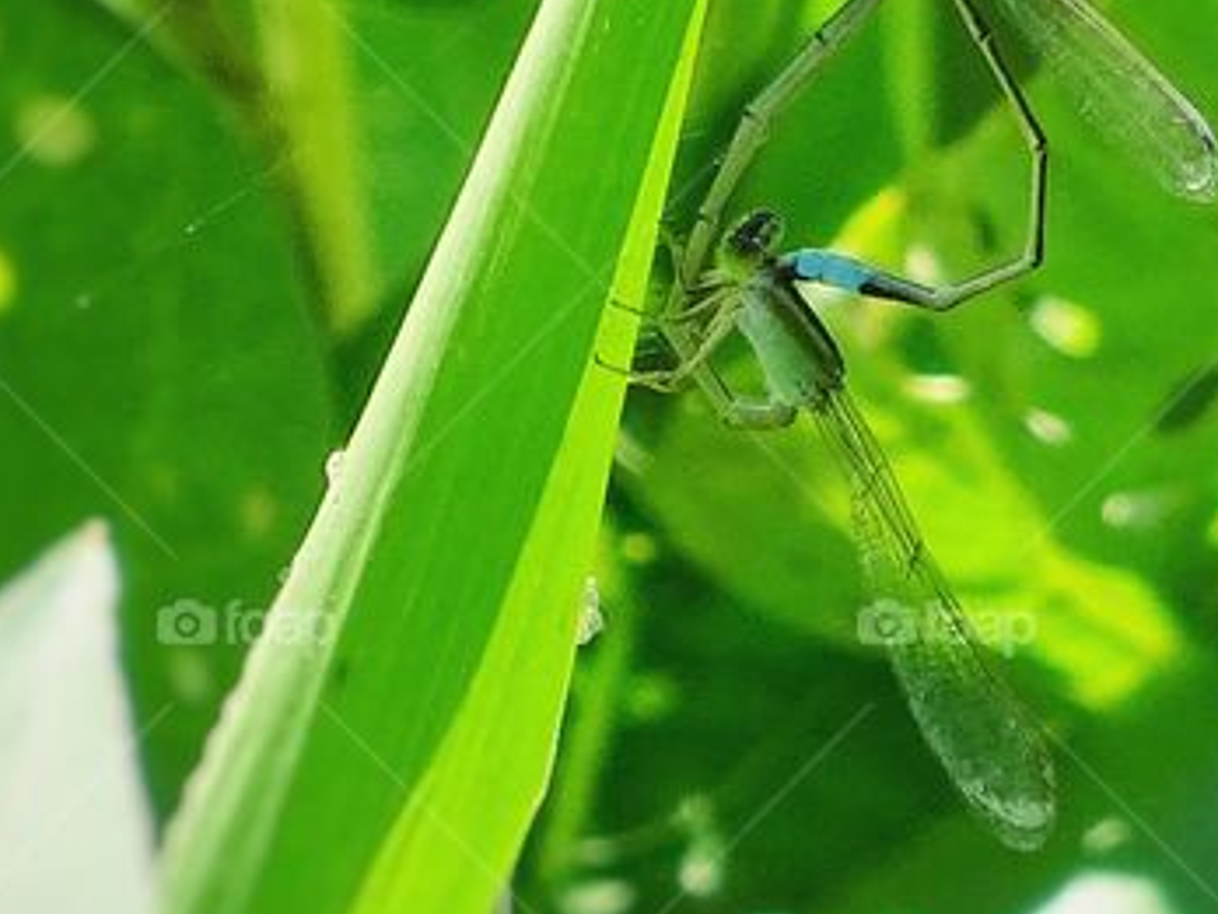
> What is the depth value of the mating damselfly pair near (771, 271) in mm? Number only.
107
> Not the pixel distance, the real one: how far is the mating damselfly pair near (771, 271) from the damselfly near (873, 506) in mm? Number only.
9
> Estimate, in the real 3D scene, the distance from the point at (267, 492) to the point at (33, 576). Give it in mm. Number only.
8
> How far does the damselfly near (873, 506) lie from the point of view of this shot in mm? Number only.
106
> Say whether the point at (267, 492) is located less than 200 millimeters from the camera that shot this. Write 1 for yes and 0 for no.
1
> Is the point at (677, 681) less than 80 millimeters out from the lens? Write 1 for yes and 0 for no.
0
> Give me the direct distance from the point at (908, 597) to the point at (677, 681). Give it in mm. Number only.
8
